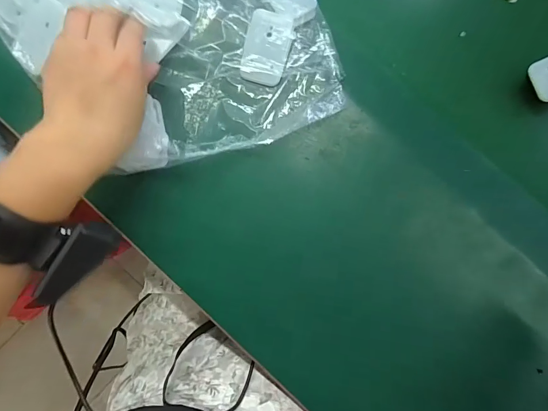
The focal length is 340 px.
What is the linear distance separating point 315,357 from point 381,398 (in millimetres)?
88

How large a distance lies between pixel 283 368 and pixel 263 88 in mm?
320

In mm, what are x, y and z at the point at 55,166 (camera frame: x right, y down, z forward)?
(-150, -27, 248)

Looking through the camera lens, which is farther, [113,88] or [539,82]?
[539,82]

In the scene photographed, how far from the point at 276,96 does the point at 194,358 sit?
0.298m

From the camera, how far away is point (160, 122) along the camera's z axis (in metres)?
0.336

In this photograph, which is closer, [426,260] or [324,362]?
[426,260]

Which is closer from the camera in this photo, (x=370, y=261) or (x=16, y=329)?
(x=370, y=261)

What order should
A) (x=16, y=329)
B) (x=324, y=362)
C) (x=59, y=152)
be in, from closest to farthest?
(x=59, y=152) < (x=324, y=362) < (x=16, y=329)

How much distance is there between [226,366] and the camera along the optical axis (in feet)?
1.177

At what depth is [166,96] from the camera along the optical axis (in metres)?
0.341

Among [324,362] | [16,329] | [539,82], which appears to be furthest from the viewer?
[16,329]

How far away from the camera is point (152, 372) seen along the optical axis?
15.58 inches

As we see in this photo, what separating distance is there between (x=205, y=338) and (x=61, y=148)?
26.5 cm

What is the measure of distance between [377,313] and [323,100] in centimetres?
23.8

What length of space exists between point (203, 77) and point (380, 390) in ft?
1.202

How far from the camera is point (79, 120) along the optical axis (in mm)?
252

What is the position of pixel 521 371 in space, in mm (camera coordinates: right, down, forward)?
(238, 160, 304)

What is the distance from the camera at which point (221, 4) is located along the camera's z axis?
1.123 feet

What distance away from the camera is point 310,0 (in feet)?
1.098

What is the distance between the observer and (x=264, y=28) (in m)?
0.331

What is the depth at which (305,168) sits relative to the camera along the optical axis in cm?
36.3

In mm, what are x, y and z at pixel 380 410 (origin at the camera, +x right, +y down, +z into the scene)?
(109, 209, 335)
